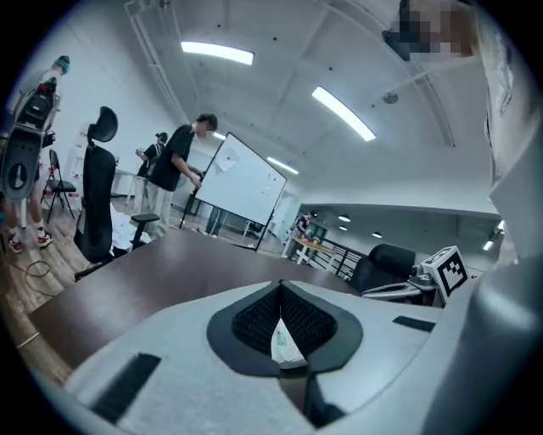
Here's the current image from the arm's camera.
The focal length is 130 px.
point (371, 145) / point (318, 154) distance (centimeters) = 170
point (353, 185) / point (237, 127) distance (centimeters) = 436
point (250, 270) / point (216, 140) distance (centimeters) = 567
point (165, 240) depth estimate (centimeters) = 44
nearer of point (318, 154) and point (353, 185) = point (353, 185)
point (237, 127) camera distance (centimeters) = 405
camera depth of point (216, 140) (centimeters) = 448
